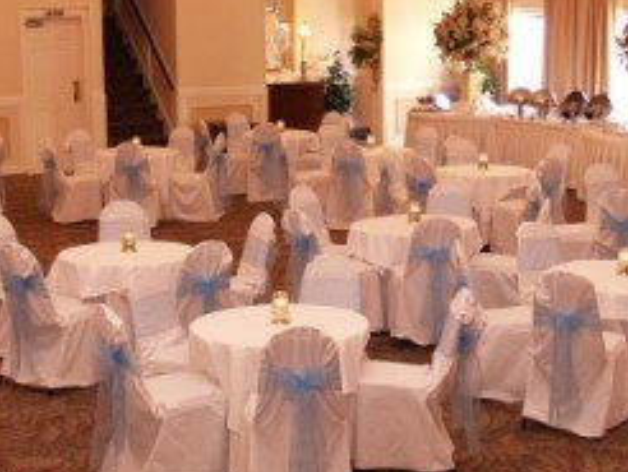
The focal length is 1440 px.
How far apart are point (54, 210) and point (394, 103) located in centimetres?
769

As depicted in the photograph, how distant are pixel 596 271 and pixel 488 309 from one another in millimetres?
989

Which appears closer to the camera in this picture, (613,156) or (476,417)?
(476,417)

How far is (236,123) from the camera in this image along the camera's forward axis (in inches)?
657

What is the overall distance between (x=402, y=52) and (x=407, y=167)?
934cm

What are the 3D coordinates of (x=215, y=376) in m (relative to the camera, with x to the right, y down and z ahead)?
(-0.48, 0.69, 7.04)

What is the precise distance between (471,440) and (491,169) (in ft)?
20.1

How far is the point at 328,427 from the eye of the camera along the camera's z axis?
6.46m

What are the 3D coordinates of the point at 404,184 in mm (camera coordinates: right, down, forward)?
(810, -454, 12887)

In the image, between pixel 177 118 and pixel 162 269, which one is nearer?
pixel 162 269

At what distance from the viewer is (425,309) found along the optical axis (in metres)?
9.50

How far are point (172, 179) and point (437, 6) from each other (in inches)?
305

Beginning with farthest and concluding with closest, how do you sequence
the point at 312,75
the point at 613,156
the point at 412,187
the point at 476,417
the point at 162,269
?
1. the point at 312,75
2. the point at 613,156
3. the point at 412,187
4. the point at 162,269
5. the point at 476,417

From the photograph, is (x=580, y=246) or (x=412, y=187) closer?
(x=580, y=246)

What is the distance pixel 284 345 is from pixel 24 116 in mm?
12916

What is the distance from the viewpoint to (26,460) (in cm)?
746

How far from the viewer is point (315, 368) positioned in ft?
21.0

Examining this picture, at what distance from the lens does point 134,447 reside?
6.93 meters

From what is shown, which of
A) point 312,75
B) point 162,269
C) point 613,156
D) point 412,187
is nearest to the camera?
point 162,269

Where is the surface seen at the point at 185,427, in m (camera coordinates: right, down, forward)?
(-0.61, 0.91, 6.85)

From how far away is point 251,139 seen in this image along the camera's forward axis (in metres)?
16.3

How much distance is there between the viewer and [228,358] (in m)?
6.89

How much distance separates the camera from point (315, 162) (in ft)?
52.8
